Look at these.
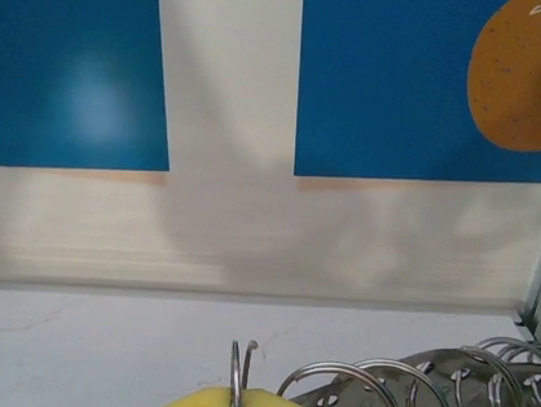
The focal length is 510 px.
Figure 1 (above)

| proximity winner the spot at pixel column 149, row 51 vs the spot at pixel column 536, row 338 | spot at pixel column 149, row 51 |
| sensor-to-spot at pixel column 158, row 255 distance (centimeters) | 54.3 |
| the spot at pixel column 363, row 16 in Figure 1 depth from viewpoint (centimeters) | 44.7 |
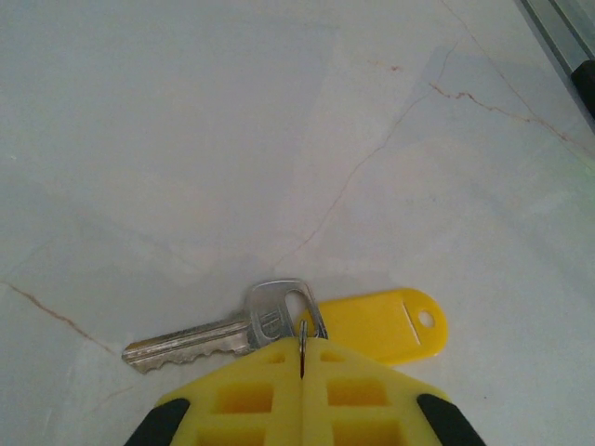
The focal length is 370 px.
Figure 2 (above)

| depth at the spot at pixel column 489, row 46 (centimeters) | 21.7 |
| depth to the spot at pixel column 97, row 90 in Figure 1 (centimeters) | 47.3 |
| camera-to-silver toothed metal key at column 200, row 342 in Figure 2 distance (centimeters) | 9.7 |
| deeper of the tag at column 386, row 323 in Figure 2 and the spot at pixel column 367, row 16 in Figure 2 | spot at pixel column 367, row 16 in Figure 2 |
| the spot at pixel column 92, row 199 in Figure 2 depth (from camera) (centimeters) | 11.2 |
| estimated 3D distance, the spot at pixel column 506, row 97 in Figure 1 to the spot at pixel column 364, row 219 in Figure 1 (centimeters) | 16.7 |
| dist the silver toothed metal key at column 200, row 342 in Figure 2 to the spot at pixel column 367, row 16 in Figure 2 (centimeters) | 19.3 |
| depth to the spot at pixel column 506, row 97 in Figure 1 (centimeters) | 47.5 |
